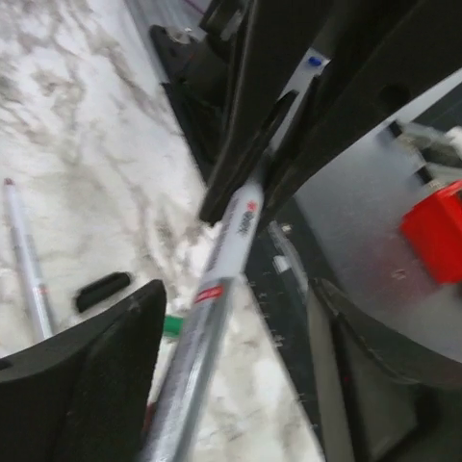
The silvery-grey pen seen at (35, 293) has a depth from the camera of 24.7 cm.
